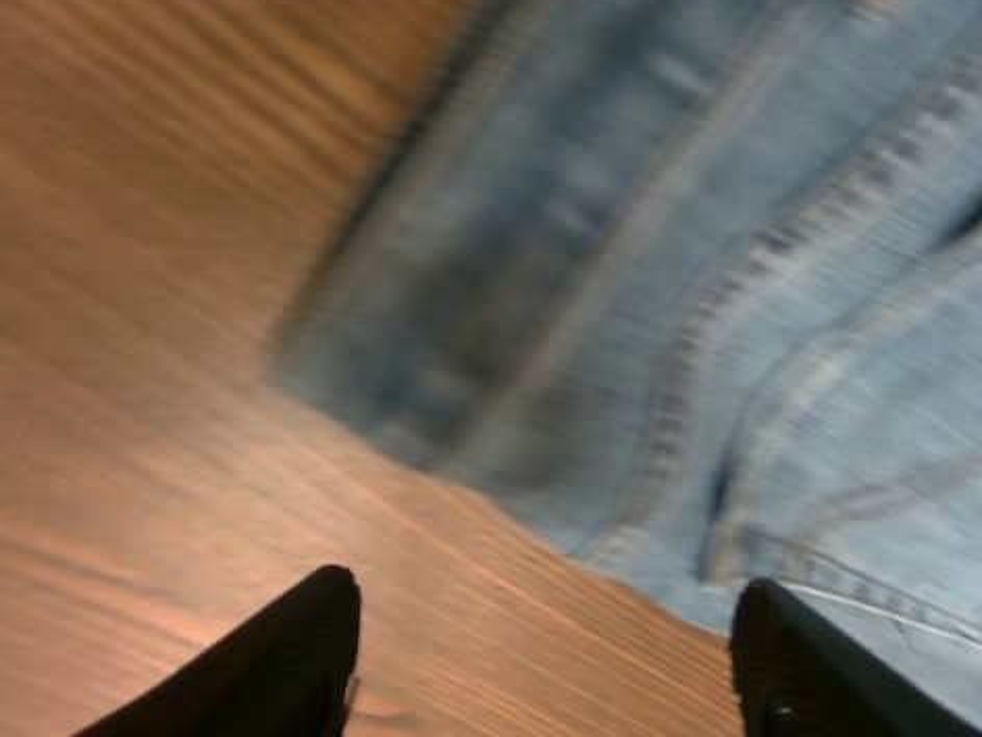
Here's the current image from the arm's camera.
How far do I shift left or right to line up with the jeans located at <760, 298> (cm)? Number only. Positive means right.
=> 5.0
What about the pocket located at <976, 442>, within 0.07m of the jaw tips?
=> No.
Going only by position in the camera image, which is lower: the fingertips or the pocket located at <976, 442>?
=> The fingertips.
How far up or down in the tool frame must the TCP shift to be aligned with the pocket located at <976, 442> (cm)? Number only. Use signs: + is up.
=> -2.9
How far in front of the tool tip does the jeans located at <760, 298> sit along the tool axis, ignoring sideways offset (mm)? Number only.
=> 80
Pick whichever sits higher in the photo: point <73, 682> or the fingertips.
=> The fingertips.
